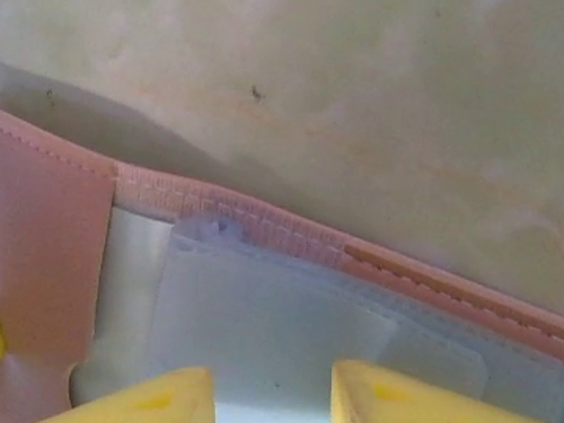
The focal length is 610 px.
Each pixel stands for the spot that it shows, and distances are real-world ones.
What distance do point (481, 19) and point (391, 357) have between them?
0.165 ft

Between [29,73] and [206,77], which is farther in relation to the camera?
[29,73]

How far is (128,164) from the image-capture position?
0.116 metres

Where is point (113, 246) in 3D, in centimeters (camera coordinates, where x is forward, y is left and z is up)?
(12.3, 3.4, -0.7)

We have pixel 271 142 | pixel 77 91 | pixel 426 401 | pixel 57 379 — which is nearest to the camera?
pixel 426 401

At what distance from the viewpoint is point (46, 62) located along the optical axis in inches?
4.94

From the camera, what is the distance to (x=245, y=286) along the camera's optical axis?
10.5cm

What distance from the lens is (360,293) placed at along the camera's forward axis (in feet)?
0.311

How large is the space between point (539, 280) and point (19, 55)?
11.2cm

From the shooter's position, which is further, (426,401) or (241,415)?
(241,415)

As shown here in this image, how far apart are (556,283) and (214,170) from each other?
0.188ft

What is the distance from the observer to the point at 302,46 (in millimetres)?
94

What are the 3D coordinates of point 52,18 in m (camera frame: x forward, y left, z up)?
(0.121, 0.048, 0.040)

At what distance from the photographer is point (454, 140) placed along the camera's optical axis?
0.085 m

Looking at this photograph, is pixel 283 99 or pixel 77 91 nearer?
pixel 283 99

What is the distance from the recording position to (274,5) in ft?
0.311

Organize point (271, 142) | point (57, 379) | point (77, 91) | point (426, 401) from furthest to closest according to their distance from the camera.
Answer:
point (57, 379) > point (77, 91) > point (271, 142) > point (426, 401)

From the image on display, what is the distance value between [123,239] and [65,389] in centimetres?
4.5

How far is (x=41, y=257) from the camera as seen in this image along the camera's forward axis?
0.132m

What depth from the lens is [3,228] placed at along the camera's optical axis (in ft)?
0.447

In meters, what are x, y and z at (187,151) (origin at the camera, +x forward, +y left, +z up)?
(0.111, 0.017, 0.011)

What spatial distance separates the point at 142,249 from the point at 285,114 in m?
0.042
